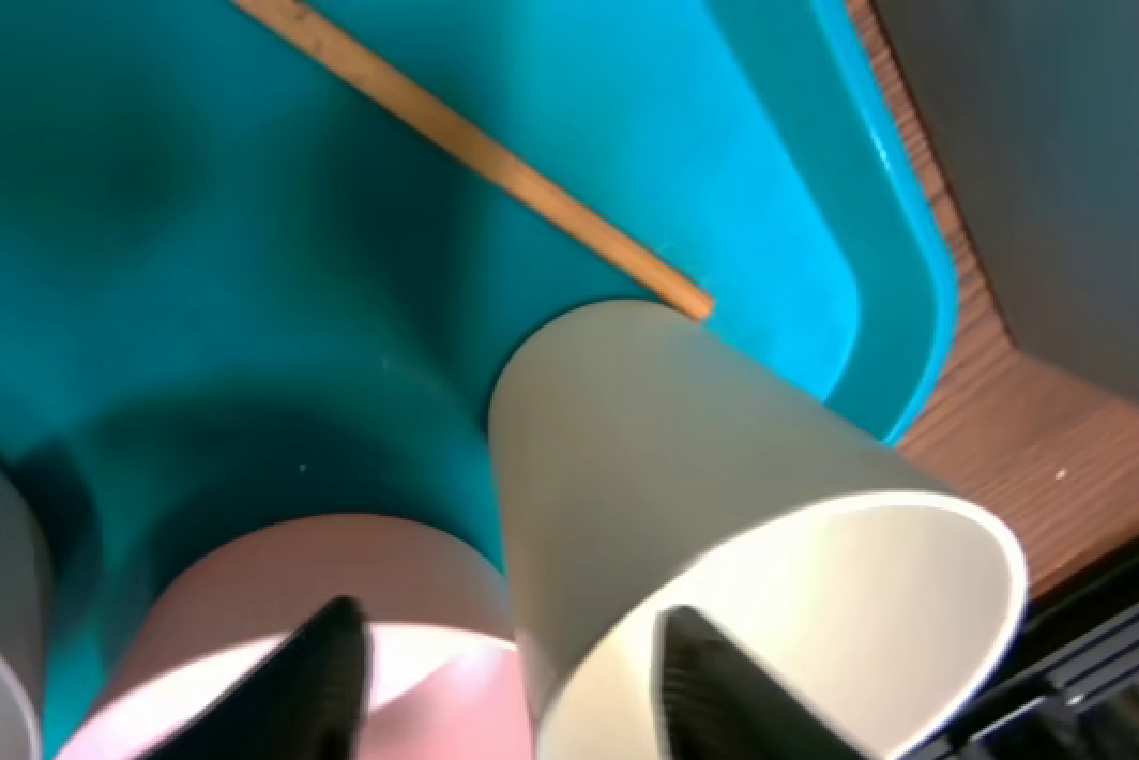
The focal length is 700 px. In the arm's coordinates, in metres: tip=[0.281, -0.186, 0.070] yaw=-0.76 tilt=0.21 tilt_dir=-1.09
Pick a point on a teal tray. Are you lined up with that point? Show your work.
Teal tray: at (202, 292)
Where the gripper would land: (446, 378)
Offset right in the image ≈ -0.047 m
Offset up in the image ≈ 0.024 m
Image right, in the arm's axes = (cos(yaw), sin(yaw)) = (cos(-0.76), sin(-0.76)) = (0.725, -0.689)
Image up, in the arm's axes = (-sin(yaw), cos(yaw)) = (0.689, 0.725)
Move = offset right × image right + offset up × image up = -0.047 × (0.725, -0.689) + 0.024 × (0.689, 0.725) = (-0.018, 0.050) m
Goal = tip + move = (0.281, -0.186) + (-0.018, 0.050) = (0.263, -0.136) m
Length of the move = √((-0.018)² + 0.050²) = 0.053 m
Lined up (within 0.02 m)? 0.053 ≥ 0.02, so no
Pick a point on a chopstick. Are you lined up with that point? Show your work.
Chopstick: at (330, 46)
Where the gripper would land: (446, 378)
Offset right in the image ≈ -0.017 m
Offset up in the image ≈ 0.068 m
Image right, in the arm's axes = (cos(yaw), sin(yaw)) = (cos(-0.76), sin(-0.76)) = (0.725, -0.689)
Image up, in the arm's axes = (-sin(yaw), cos(yaw)) = (0.689, 0.725)
Move = offset right × image right + offset up × image up = -0.017 × (0.725, -0.689) + 0.068 × (0.689, 0.725) = (0.035, 0.061) m
Goal = tip + move = (0.281, -0.186) + (0.035, 0.061) = (0.316, -0.125) m
Length of the move = √(0.035² + 0.061²) = 0.070 m
Lined up (within 0.02 m)? 0.070 ≥ 0.02, so no
